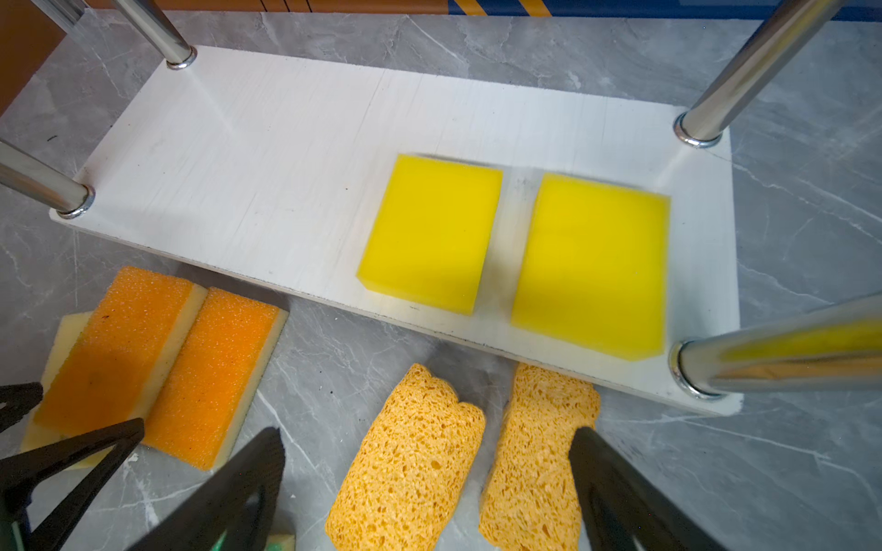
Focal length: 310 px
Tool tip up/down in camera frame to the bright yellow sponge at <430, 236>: up
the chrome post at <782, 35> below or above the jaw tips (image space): above
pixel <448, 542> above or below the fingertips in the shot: below
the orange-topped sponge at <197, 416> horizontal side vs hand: left
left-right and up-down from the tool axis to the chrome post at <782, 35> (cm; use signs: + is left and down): -18.3, -11.5
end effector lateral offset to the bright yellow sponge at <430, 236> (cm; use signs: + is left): -0.2
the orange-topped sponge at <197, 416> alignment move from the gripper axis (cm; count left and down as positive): 17.2, 11.0
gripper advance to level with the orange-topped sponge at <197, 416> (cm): 9.9
